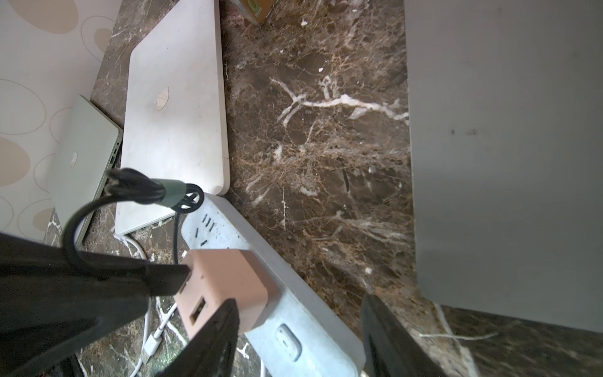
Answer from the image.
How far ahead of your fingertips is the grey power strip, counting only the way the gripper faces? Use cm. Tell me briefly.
Estimated 0.6 centimetres.
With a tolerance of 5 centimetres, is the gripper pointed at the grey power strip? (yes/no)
Yes.
